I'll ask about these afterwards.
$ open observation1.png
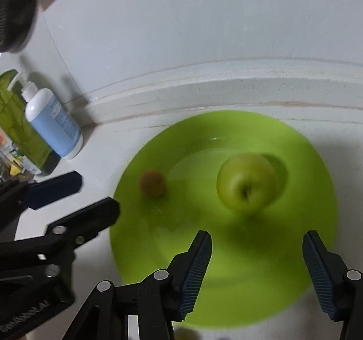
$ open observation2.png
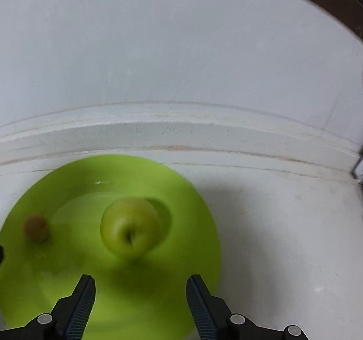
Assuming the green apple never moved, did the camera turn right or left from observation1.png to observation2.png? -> right
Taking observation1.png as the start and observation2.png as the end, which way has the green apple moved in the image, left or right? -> left
